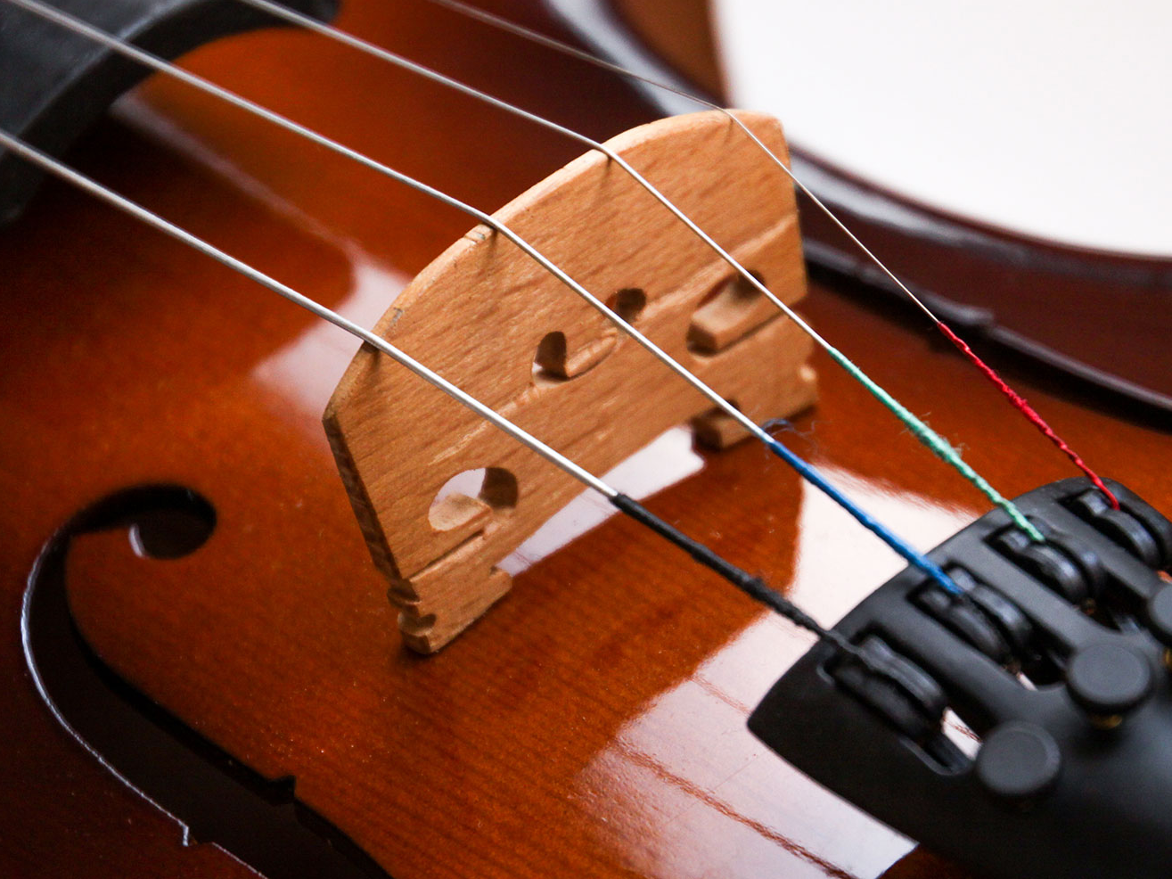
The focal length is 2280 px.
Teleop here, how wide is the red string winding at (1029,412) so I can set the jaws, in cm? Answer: 0.1 cm
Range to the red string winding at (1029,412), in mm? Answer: 179 mm
